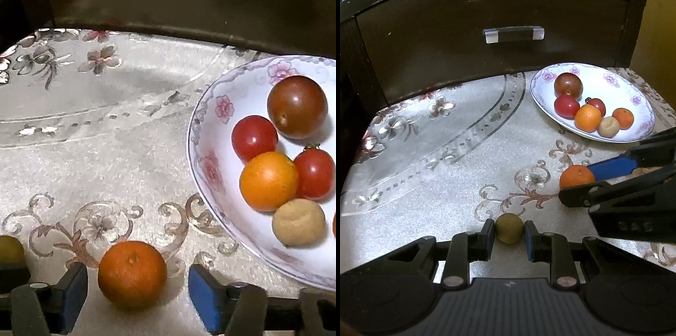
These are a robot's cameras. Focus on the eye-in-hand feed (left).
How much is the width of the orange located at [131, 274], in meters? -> 0.030 m
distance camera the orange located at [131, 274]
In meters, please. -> 0.132 m
